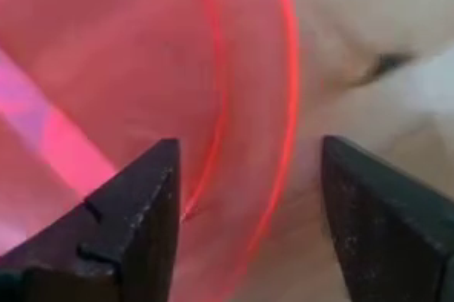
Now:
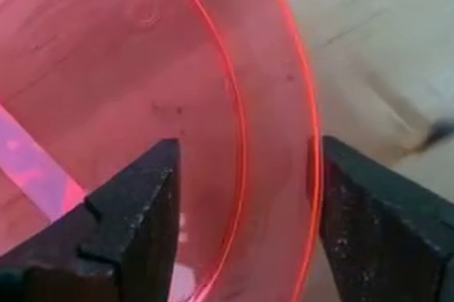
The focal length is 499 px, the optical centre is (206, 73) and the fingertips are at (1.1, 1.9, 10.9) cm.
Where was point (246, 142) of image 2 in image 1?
[223, 74]
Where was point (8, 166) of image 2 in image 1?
out of view
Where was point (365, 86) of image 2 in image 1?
[322, 19]
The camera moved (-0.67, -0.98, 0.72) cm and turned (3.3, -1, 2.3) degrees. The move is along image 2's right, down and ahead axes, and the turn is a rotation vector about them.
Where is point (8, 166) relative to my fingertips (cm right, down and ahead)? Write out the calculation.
Match in image 1: out of view, so can't triangulate
Depth ≈ 12.8 cm
Right of the camera = (x − centre x) × depth / focal length = (8 − 206) × 12.8 / 499 = -5.1 cm
Down from the camera = (y − centre y) × depth / focal length = (166 − 73) × 12.8 / 499 = 2.4 cm
Offset = (right, down, depth) − fingertips = (-5.1, 2.4, 12.8) − (1.1, 1.9, 10.9) = (-6.2, 0.5, 1.9) cm
Is that point where the fingertips would close? no
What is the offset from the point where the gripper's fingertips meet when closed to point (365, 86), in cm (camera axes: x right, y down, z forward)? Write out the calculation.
Match in image 1: (322, 19)
Lens distortion: small
Without the rotation = (322, 19) rotated by (-3.3, 1, -2.3) degrees = (329, 43)
Parallax in y = 43 − 86 = -43 px
Pixels from centre = 43 − 73 = -30 px
Depth = (focal length × move down − pixels from centre × move ahead) / parallax = (499 × (-0.98) − (-30) × 0.72) / (-43) = (-489.02 − (-21.6)) / (-43) = -467.42 / (-43) = 10.9 cm
Right of the camera = (x − centre x) × depth / focal length = (365 − 206) × 10.9 / 499 = 3.5 cm
Down from the camera = (y − centre y) × depth / focal length = (86 − 73) × 10.9 / 499 = 0.3 cm
Offset = (right, down, depth) − fingertips = (3.5, 0.3, 10.9) − (1.1, 1.9, 10.9) = (2.4, -1.6, 0.0) cm
Is that point where the fingertips would close? maybe
